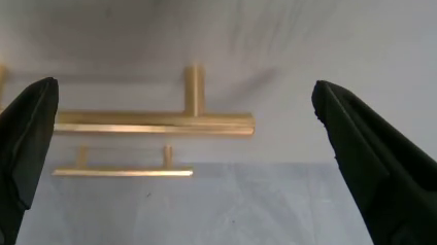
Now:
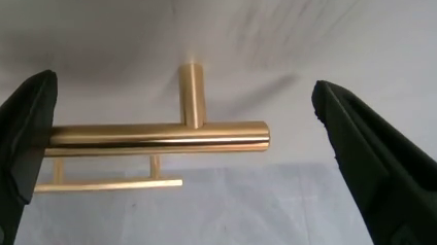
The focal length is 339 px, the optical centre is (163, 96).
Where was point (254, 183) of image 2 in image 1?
[263, 181]
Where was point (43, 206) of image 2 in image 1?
[65, 191]
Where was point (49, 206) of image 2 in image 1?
[71, 191]
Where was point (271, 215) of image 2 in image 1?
[278, 212]
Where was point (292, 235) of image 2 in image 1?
[298, 232]
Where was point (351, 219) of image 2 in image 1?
[358, 220]
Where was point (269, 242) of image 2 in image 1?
[276, 237]
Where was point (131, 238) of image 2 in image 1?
[144, 226]
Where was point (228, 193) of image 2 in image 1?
[237, 189]
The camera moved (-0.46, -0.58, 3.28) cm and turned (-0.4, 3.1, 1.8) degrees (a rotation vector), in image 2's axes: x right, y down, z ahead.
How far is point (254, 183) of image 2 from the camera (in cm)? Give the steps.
In image 1: (263, 181)
Lens distortion: small
Without the rotation = (263, 181) rotated by (0.4, -3.1, -1.8) degrees = (246, 174)
Disparity in y = 174 - 183 = -9 px, too small to triangulate
Depth by eye ≈ 51.7 cm
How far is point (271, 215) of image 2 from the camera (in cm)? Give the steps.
In image 1: (278, 212)
Lens distortion: small
Without the rotation = (278, 212) rotated by (0.4, -3.1, -1.8) degrees = (261, 204)
Disparity in y = 204 - 215 = -11 px
Pixels from centre = 204 - 96 = 108 px
Depth = (focal length · move down - pixels from centre · move ahead) / disparity = (339 · (-0.58) - 108 · 3.28) / (-11) = (-196.62 - 354.24) / (-11) = -550.86 / (-11) = 50.1 cm
